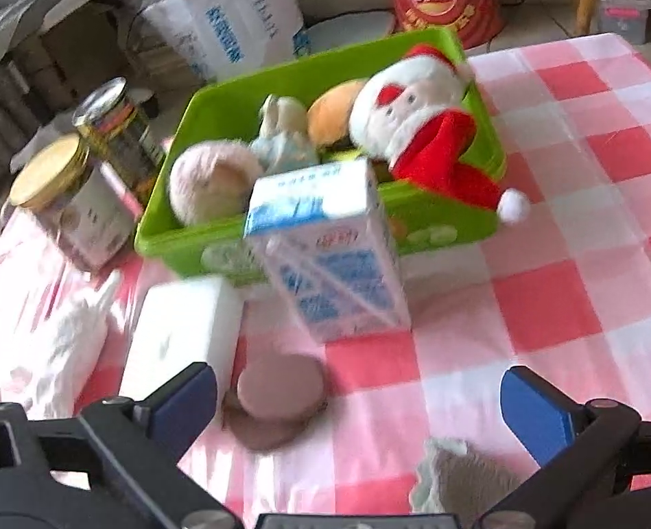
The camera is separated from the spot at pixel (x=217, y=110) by 48 cm.
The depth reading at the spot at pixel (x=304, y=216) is 25 cm.
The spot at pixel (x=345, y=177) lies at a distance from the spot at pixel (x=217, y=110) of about 28 cm.
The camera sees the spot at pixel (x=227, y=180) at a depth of 33 cm.
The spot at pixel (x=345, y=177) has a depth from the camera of 25 cm.
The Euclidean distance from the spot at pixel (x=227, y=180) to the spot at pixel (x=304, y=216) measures 11 cm.
